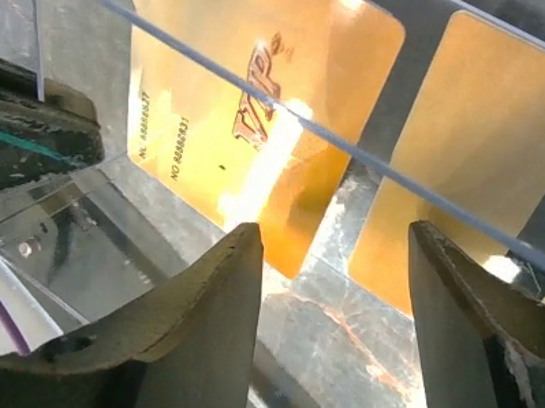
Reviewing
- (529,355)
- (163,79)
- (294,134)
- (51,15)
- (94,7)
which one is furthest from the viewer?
(51,15)

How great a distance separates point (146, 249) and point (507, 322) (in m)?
0.223

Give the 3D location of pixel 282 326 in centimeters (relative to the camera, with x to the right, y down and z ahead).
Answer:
(0.5, 4.8, 23.8)

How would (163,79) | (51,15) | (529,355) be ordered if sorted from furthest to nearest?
(51,15) → (163,79) → (529,355)

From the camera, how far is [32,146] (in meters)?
0.153

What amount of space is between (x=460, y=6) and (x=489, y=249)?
0.056 metres

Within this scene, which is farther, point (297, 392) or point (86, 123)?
point (297, 392)

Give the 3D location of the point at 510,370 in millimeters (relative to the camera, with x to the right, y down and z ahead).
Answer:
(26, 18, 62)

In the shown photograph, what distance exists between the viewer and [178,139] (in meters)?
0.169

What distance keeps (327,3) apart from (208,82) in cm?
4.2

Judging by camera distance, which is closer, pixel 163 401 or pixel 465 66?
pixel 163 401

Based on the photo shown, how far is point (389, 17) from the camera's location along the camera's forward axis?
119 mm

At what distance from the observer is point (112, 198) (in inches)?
11.15

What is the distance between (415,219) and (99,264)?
0.696 feet

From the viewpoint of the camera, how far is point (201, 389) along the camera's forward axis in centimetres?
8.6

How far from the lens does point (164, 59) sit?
0.522 ft

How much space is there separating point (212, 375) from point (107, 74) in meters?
0.176

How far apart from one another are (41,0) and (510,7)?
0.642 ft

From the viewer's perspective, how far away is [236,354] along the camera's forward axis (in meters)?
0.114

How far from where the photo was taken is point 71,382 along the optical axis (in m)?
0.047

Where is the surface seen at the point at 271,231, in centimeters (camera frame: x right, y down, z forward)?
(0.0, 0.7, 16.4)

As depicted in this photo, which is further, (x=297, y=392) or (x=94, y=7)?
(x=297, y=392)

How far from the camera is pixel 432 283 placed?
4.33 inches
